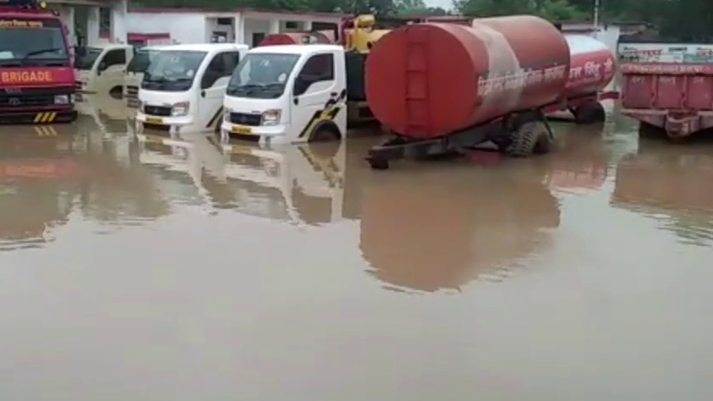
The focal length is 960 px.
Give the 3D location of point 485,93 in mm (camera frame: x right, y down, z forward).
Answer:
(1779, -1484, 13342)

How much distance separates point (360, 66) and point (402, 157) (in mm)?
3386

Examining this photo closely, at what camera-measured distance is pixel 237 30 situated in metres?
36.2

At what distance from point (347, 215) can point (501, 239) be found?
188 centimetres

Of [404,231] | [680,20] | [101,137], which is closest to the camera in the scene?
[404,231]

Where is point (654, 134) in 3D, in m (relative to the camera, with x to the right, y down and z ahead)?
(5.68, -1.27, 18.55)

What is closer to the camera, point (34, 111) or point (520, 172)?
point (520, 172)

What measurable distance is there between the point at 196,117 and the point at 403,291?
10107mm

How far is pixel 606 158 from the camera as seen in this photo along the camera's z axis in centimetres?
1555

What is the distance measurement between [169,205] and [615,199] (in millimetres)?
5375

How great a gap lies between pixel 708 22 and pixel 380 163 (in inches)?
2224

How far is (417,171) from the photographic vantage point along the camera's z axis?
1332 centimetres

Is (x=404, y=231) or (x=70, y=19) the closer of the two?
(x=404, y=231)

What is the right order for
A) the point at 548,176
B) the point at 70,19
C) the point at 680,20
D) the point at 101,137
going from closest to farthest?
the point at 548,176 < the point at 101,137 < the point at 70,19 < the point at 680,20

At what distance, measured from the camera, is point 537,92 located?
50.3ft

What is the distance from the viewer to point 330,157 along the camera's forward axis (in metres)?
14.4

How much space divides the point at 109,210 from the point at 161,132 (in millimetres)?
6975

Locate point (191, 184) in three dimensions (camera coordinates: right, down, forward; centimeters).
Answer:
(-208, -20, 1197)

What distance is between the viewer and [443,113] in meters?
13.3

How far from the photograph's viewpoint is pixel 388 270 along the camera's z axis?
807 centimetres

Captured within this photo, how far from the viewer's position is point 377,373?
5634 mm

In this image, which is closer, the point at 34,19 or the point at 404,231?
the point at 404,231

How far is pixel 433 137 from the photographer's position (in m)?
13.7
